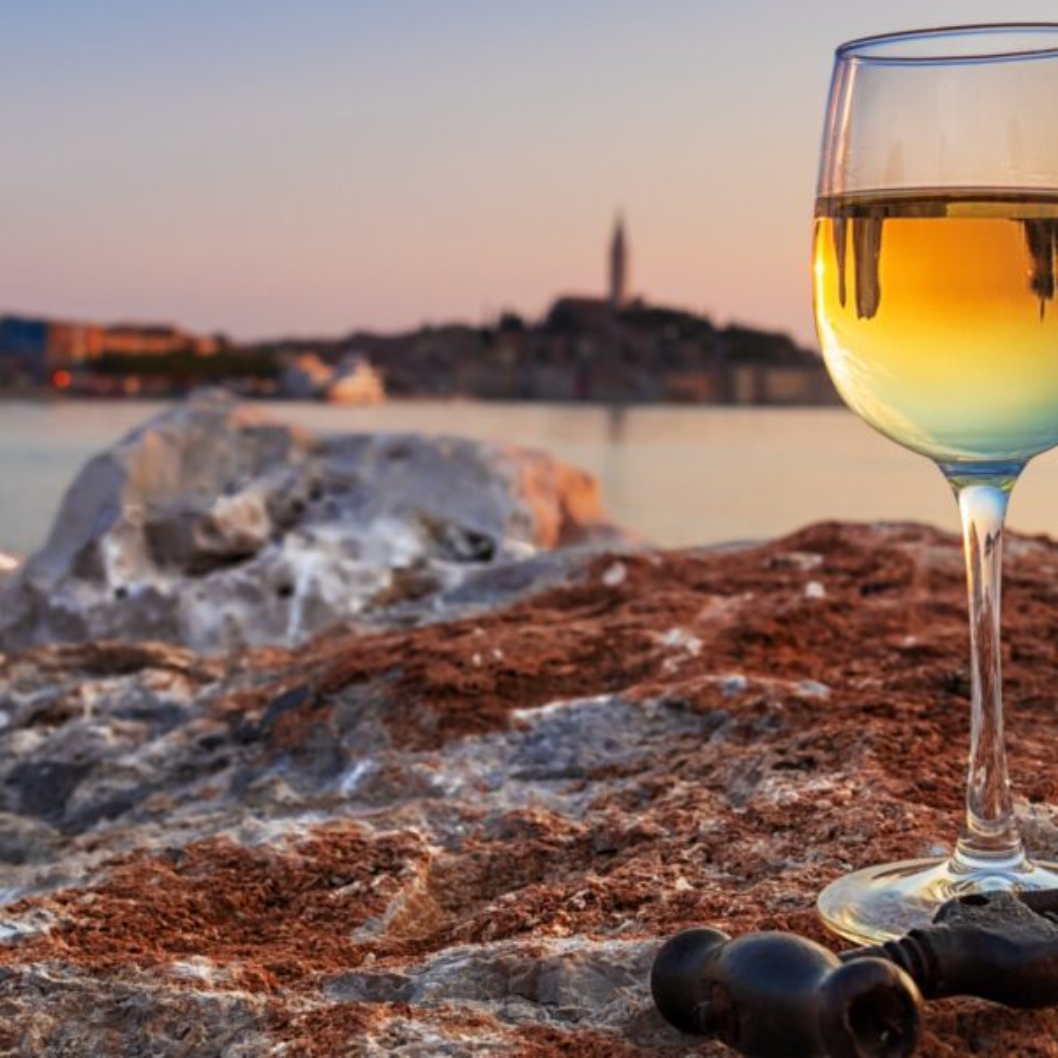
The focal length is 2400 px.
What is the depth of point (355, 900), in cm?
55.1
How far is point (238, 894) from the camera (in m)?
0.557
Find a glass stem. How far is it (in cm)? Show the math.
Location: (988, 695)
Opposite edges: (981, 480), (991, 868)
Span in the image = sqrt((991 - 981)**2 + (868 - 480)**2) = 388 px
True span ~ 8.3 cm
Distance = focal length * true span / span in the image = 2400 * 8.3 / 388 = 51.3 cm
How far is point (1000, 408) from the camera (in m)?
0.509
